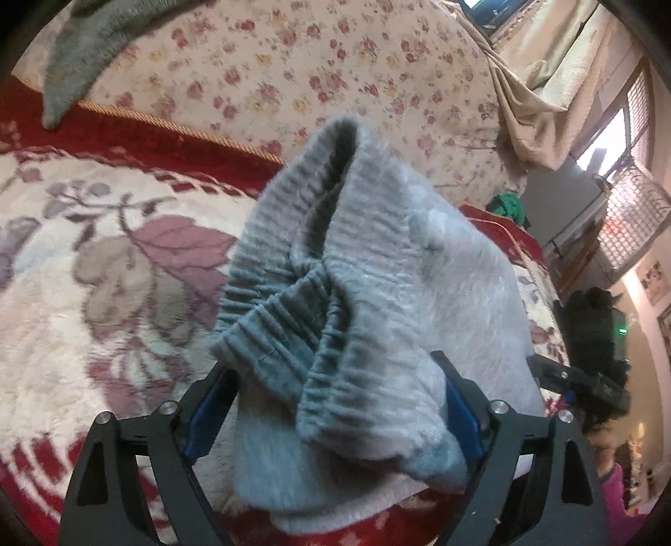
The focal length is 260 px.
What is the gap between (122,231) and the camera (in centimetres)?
15.6

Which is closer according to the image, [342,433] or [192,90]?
[342,433]

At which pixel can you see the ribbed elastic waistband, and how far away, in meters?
(294, 269), 0.096 meters

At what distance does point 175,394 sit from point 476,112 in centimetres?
75.0

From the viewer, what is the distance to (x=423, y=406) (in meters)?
0.071

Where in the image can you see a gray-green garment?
(80, 55)

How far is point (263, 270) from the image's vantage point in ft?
0.325

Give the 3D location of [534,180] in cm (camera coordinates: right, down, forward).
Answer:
(87.3, -44.2, 80.2)

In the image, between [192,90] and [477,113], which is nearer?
[192,90]

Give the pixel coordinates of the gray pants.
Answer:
(378, 303)

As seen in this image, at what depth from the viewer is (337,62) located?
32.5 centimetres

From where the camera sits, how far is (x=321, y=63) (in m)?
0.316

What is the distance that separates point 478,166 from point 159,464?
761mm

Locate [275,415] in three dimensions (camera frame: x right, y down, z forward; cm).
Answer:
(-2.2, 5.1, 8.7)

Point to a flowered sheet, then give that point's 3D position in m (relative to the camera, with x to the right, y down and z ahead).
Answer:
(336, 63), at (0.004, -0.377, 0.326)

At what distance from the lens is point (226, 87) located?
27.8cm

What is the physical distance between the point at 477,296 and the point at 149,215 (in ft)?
0.846

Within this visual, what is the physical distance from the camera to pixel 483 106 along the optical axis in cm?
45.7

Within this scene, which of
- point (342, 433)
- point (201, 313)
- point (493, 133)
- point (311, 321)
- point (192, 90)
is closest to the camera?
point (342, 433)

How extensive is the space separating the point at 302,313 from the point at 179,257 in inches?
5.68

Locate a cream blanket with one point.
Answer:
(63, 328)

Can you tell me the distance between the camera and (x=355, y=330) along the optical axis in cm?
7.4
